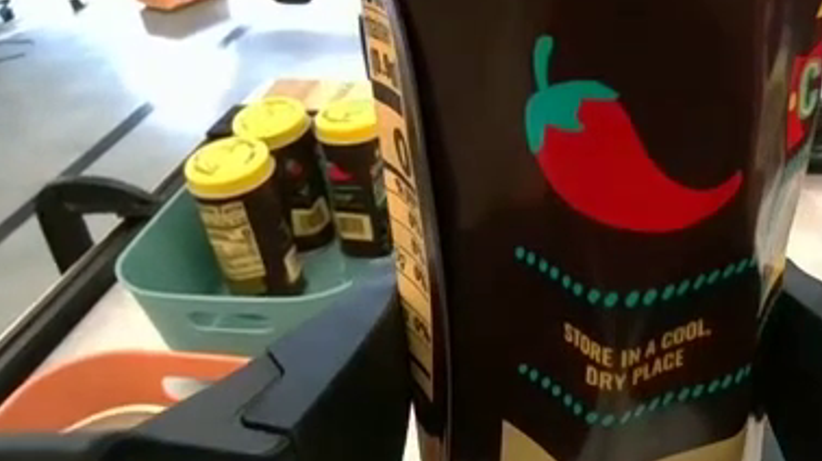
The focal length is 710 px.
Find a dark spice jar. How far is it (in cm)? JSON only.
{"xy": [231, 168], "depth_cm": 41.1}
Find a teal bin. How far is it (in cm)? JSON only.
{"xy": [207, 320], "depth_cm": 36.6}
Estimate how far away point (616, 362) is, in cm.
7.3
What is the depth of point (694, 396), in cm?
7.8
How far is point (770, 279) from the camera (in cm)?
8.3
